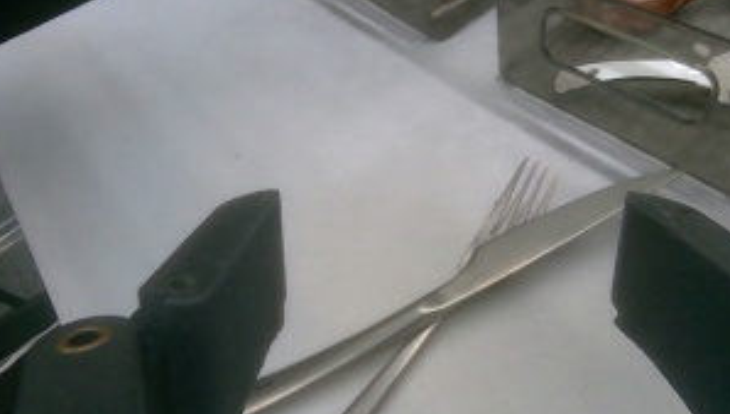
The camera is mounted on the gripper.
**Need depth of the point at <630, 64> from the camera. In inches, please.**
roughly 10.5 in

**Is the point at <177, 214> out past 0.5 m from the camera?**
no

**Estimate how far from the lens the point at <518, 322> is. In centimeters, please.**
roughly 21.7 cm

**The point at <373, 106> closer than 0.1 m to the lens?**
no

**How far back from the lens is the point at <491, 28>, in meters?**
roughly 0.332 m

